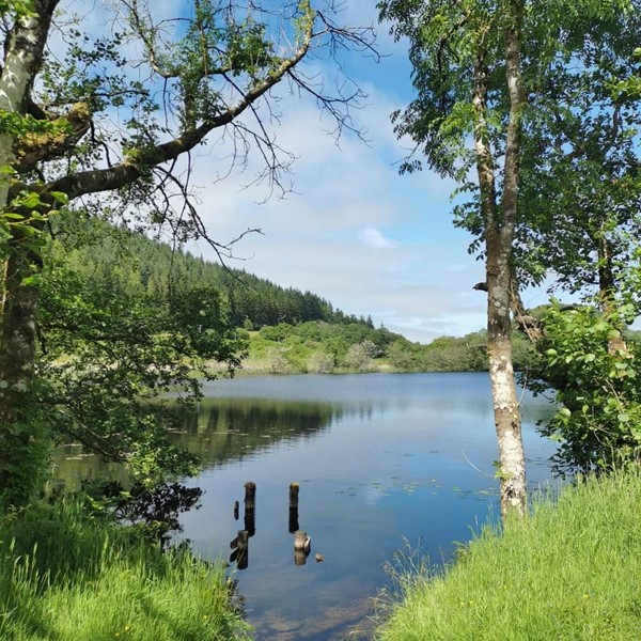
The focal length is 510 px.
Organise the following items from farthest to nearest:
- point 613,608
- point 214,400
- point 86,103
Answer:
point 214,400
point 86,103
point 613,608

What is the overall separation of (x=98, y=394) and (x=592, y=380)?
9.14m

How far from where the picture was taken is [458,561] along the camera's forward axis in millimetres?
6906

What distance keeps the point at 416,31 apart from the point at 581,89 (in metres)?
4.17

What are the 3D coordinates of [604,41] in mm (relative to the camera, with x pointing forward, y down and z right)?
(13055, -7109, 7217)

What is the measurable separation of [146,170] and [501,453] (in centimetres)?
729

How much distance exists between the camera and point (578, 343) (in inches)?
327

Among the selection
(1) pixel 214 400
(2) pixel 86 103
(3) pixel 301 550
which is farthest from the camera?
(1) pixel 214 400

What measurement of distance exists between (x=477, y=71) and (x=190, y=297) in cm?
731

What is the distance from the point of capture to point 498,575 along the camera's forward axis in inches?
212

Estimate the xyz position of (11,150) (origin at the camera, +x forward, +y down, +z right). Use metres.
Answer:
(4.44, -1.47, -2.68)

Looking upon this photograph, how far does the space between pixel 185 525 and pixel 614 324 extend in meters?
16.1

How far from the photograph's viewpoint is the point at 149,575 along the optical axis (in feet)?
18.4

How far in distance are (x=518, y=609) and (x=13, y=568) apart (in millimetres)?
4255

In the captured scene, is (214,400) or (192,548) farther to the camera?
(214,400)

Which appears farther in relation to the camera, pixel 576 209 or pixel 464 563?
pixel 576 209

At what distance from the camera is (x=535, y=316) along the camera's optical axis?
12445 mm

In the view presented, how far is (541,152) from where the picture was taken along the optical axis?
547 inches

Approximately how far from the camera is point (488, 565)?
5.67m

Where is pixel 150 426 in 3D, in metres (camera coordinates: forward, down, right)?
(10.47, 2.17, -3.48)

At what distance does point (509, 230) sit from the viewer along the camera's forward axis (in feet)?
27.1

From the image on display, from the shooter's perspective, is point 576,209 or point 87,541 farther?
point 576,209

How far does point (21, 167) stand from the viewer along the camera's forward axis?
695 cm
